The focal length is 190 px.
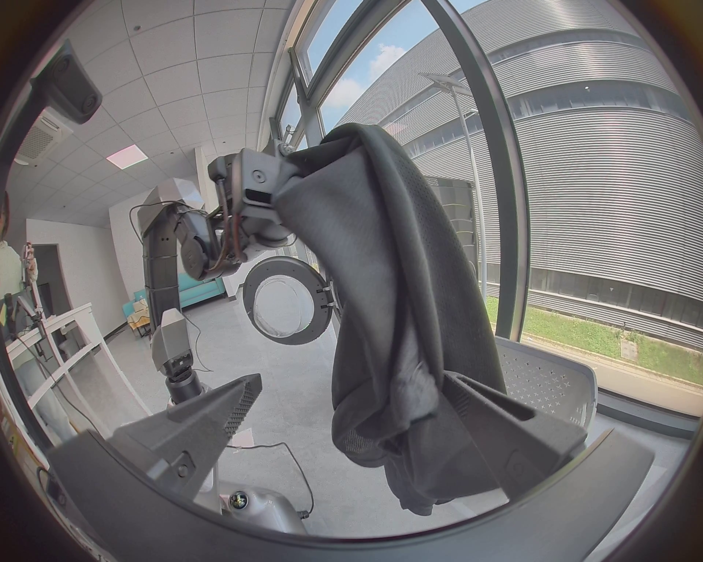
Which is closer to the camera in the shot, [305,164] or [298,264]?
[305,164]

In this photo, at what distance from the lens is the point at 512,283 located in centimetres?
48.4

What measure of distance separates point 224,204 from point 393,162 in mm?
188

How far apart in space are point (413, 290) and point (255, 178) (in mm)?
124

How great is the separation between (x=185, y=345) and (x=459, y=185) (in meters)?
0.816

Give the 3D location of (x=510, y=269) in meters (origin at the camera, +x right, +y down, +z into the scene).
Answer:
(0.491, -0.030, 0.481)

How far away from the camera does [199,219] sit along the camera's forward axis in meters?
0.216

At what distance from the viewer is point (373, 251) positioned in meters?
0.087

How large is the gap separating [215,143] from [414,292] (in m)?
4.461

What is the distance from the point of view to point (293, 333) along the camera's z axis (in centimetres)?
92.4

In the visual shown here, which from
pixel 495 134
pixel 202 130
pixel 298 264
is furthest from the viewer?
pixel 202 130

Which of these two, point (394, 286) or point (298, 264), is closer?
point (394, 286)

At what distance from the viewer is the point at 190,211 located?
0.210 metres

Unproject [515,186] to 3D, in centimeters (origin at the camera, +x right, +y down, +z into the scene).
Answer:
(47.1, -26.8, 40.3)

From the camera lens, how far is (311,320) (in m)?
0.919

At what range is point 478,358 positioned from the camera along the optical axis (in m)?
0.090

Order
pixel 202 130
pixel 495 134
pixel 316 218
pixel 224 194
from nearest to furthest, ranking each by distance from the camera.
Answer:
pixel 316 218 → pixel 224 194 → pixel 495 134 → pixel 202 130

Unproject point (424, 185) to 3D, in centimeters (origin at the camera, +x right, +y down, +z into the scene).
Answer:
(3.8, -4.8, 8.8)

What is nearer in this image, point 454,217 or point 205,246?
point 205,246

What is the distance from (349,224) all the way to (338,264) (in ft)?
0.064

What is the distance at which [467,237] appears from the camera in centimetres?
51.6

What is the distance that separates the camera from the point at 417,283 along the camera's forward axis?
8.4 cm

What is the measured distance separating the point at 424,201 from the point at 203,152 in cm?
465.5
